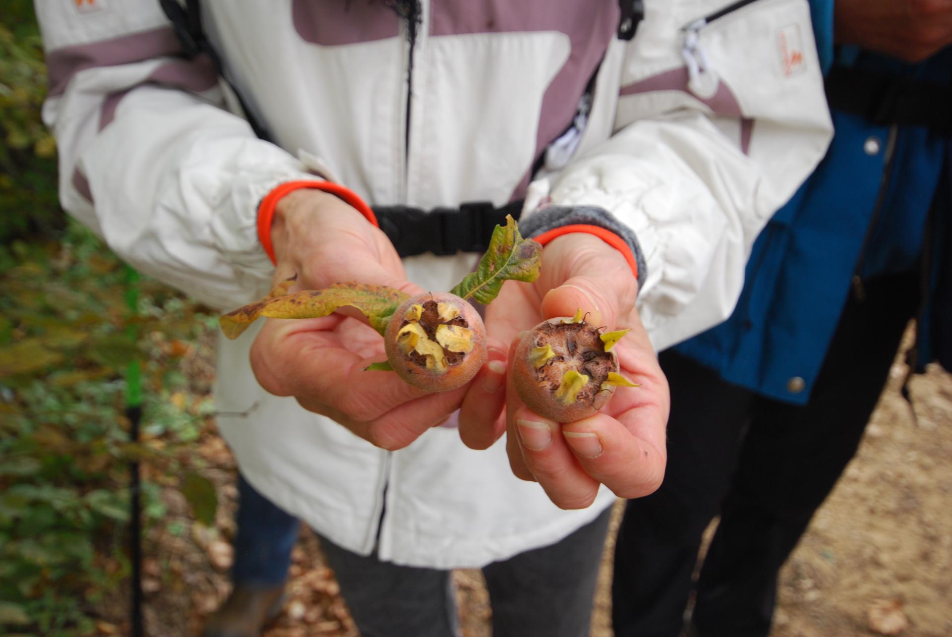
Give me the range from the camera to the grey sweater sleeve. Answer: 18.1 in
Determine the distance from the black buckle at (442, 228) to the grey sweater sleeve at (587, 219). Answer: 4.1 in
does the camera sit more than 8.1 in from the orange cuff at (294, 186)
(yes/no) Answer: Yes
